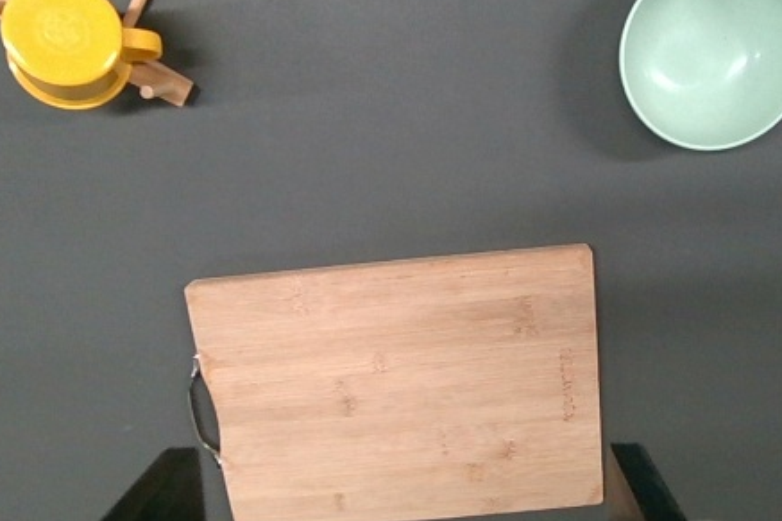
For the fingertips to be even with the board seen at (401, 382), the arm must advance 407 mm.
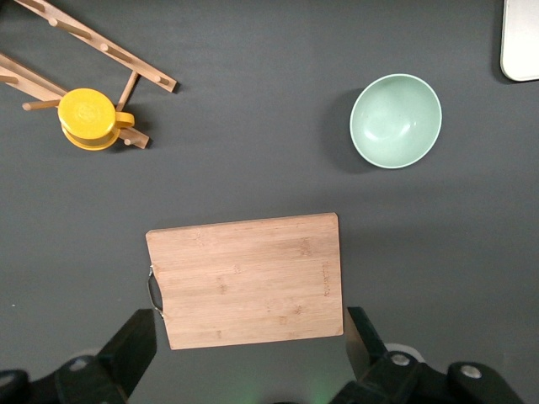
For the fingertips to be even with the rack seen at (125, 63), the arm must advance 323 mm.
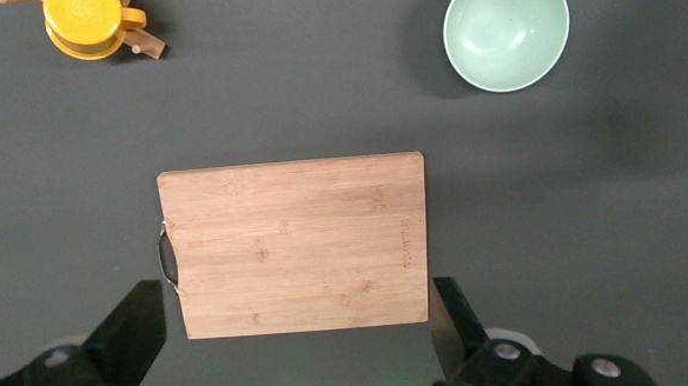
For the fingertips to be even with the board seen at (301, 243), the arm must advance 411 mm.
